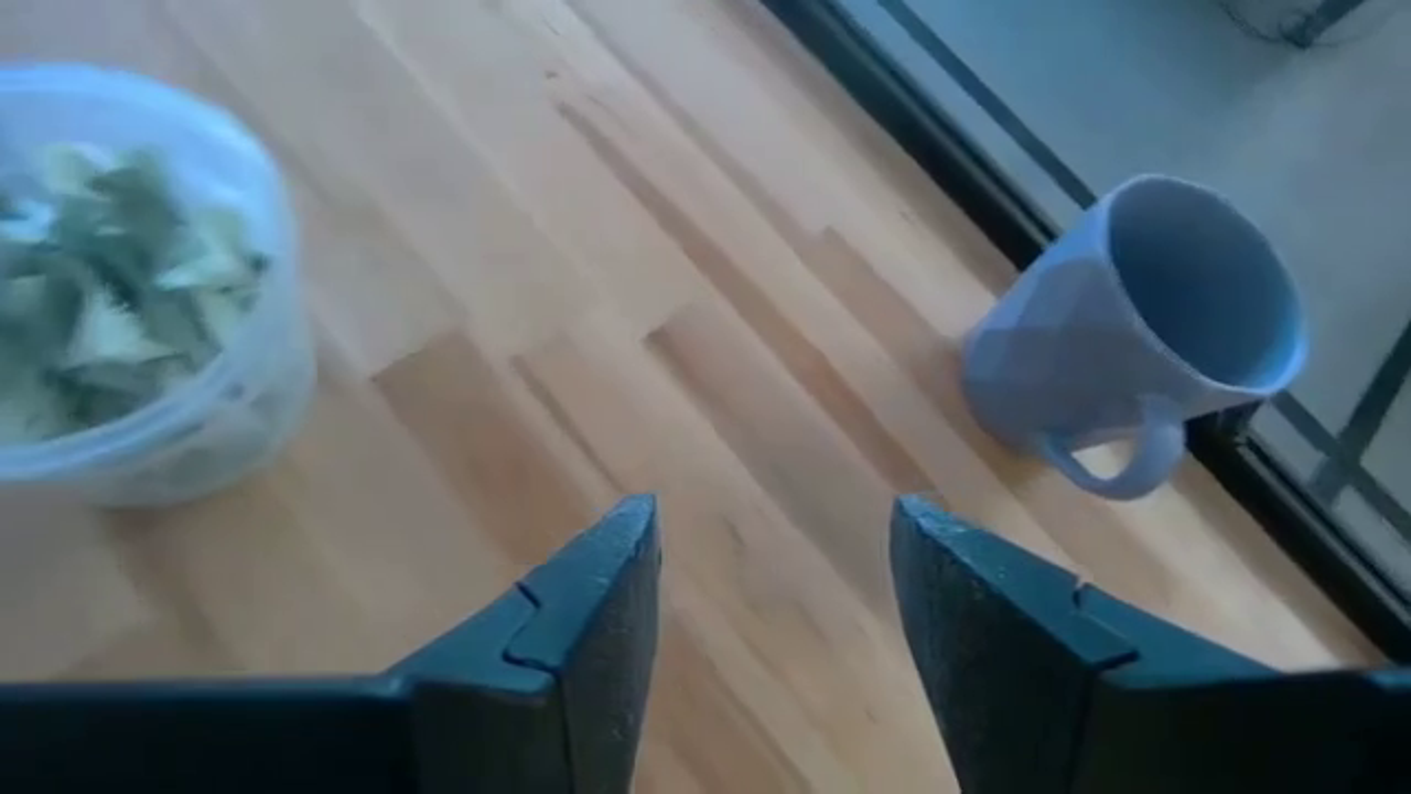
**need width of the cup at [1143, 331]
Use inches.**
3.0 inches.

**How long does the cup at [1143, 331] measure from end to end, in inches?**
4.5 inches.

